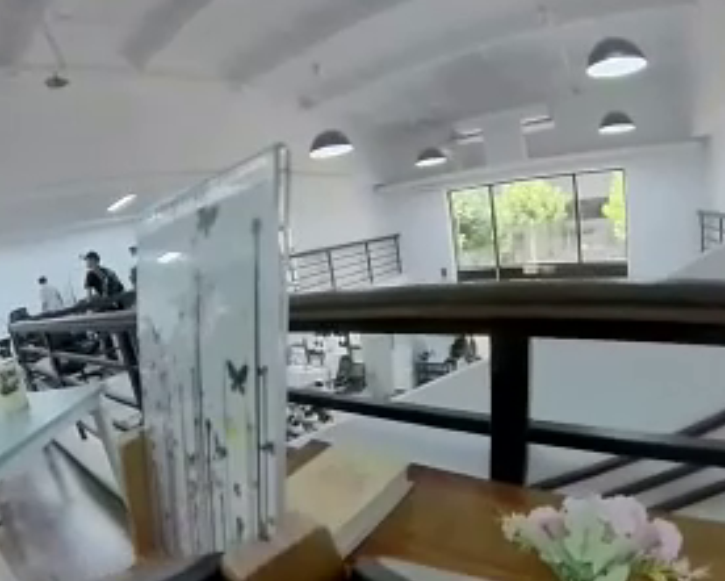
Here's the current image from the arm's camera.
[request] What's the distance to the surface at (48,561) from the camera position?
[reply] 119 cm from the camera.
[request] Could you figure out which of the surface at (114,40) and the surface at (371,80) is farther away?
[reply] The surface at (371,80) is further away.
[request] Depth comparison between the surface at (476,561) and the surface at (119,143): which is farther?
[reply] The surface at (119,143), it's more distant.
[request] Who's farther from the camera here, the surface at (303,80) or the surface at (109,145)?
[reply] The surface at (303,80) is further away.
